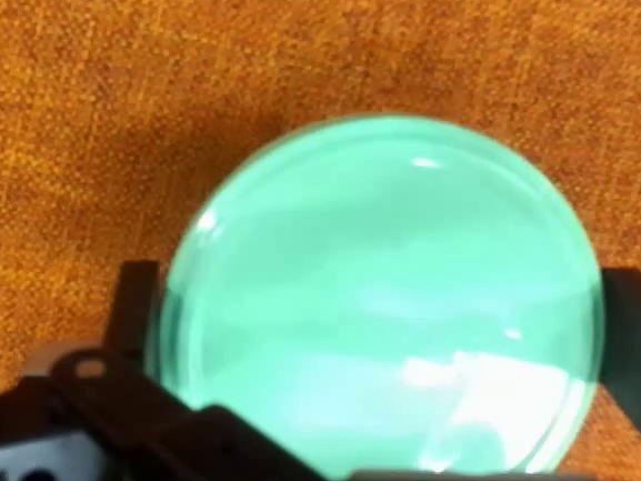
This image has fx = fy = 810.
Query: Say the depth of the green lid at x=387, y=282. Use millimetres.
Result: Close to 154mm.
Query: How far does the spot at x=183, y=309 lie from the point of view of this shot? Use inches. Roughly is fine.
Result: The depth is 6in.
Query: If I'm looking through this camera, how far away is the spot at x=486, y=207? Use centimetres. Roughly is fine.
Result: Close to 15cm.
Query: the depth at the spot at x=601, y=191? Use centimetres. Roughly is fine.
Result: The camera is 22cm from the spot at x=601, y=191.
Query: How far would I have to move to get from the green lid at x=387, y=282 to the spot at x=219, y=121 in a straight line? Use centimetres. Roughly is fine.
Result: It comes to 7cm.
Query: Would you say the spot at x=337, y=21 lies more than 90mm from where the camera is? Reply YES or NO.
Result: YES
